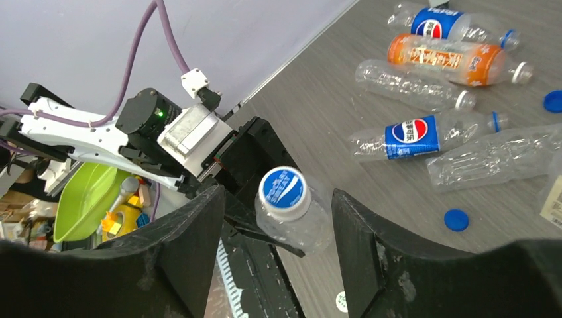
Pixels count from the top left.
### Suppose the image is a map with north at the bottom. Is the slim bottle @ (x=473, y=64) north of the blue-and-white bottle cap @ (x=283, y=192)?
No

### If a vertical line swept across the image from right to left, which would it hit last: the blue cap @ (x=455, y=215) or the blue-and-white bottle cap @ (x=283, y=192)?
The blue-and-white bottle cap

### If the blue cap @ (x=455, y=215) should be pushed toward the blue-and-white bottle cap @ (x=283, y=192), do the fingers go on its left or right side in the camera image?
Right

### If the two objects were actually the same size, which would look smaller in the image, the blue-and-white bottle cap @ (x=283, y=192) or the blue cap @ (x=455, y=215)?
The blue cap

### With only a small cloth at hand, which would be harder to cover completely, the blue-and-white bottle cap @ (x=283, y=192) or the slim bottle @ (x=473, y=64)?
The slim bottle

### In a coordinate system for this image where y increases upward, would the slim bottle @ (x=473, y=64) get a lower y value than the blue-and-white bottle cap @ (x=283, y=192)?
No

